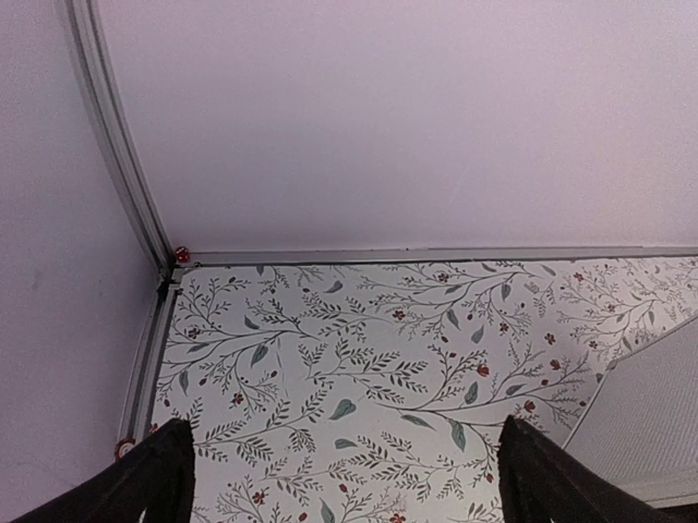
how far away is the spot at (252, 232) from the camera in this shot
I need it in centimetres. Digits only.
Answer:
51.9
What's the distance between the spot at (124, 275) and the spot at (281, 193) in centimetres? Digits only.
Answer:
23.6
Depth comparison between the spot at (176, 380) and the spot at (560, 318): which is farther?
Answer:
spot at (560, 318)
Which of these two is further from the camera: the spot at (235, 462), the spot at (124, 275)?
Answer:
spot at (124, 275)
